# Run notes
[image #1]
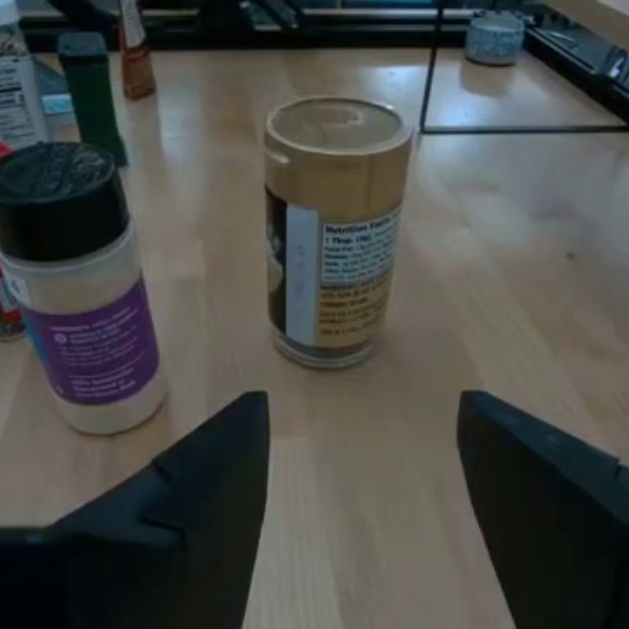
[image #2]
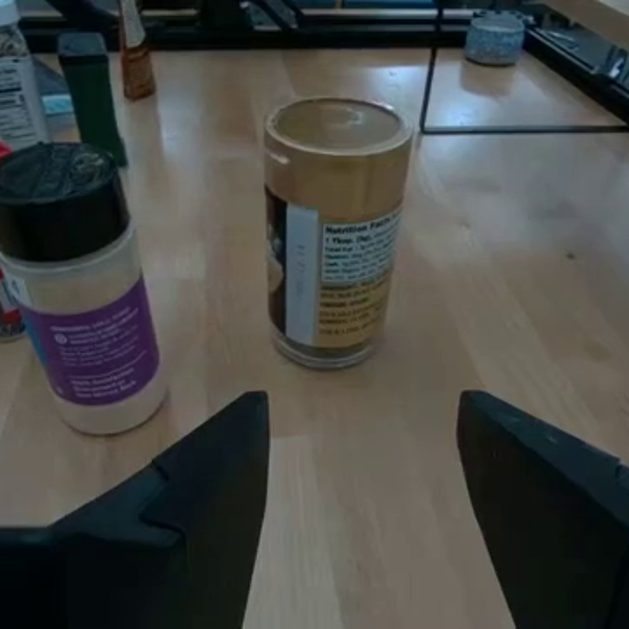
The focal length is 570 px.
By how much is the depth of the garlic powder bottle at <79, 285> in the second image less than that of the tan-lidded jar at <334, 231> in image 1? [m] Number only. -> 0.039
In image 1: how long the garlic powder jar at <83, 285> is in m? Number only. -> 0.115
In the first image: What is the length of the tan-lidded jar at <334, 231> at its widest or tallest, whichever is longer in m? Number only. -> 0.121
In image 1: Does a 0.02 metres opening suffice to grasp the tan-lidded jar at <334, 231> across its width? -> No
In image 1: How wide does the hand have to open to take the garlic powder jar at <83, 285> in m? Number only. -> 0.043
